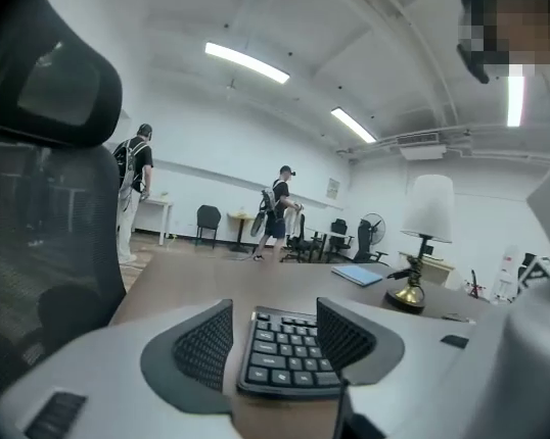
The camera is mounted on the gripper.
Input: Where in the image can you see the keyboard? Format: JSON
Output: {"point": [281, 355]}
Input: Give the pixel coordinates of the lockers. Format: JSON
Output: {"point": null}
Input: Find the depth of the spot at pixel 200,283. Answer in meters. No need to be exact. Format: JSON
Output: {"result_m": 0.3}
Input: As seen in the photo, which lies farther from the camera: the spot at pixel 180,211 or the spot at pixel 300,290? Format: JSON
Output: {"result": "spot at pixel 180,211"}
